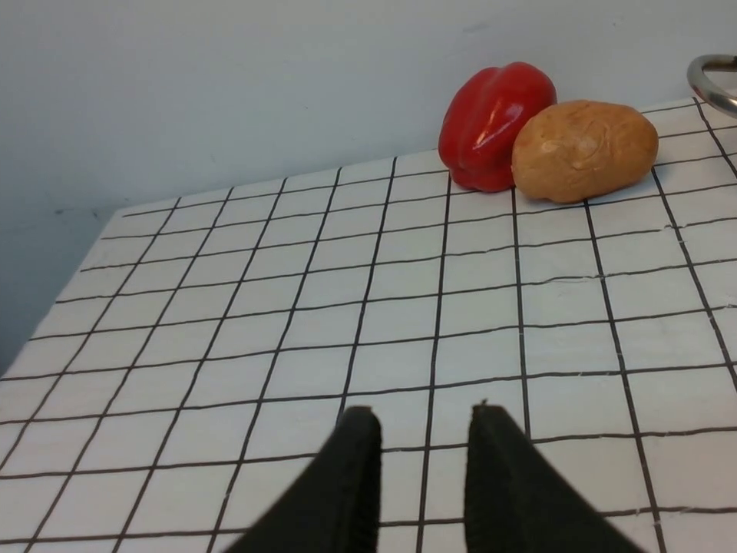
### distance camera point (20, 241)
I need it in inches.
25.6in.

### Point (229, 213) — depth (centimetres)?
55.8cm.

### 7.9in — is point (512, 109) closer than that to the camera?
No.

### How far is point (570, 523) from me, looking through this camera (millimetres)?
78mm.

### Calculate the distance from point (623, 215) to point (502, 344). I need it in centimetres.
13.0cm.

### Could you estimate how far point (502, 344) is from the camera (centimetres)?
36.1cm.

